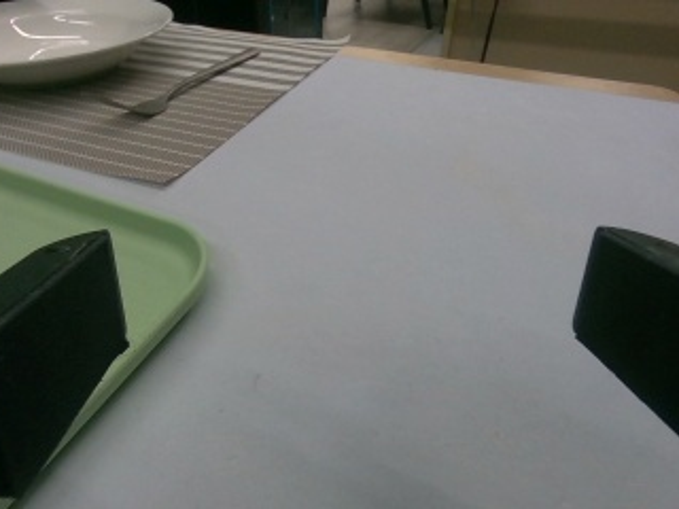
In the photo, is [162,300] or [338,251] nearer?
[162,300]

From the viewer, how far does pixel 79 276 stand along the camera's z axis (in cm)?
7.1

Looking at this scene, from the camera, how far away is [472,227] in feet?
0.746

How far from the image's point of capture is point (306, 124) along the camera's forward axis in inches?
12.31

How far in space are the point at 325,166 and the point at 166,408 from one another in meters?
0.166

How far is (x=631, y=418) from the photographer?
0.493 ft

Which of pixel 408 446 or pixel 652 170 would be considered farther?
pixel 652 170

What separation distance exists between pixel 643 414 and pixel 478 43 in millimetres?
1425

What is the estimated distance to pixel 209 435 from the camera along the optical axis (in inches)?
5.60

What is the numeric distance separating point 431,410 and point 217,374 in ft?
0.241

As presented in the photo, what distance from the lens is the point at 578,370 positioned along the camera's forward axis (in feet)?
0.538

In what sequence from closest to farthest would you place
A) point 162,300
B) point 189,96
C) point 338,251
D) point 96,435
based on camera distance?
point 96,435 < point 162,300 < point 338,251 < point 189,96

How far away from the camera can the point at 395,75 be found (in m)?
0.390

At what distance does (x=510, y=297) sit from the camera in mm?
191

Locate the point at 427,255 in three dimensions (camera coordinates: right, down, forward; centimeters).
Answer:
(3.9, 0.0, 21.1)

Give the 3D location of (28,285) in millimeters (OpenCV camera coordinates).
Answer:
(-44, 4, 63)

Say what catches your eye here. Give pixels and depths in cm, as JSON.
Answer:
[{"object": "bare pale tabletop", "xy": [416, 213], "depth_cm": 23.6}, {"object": "plate", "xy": [26, 37], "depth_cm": 41.3}]

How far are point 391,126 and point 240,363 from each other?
0.207 meters
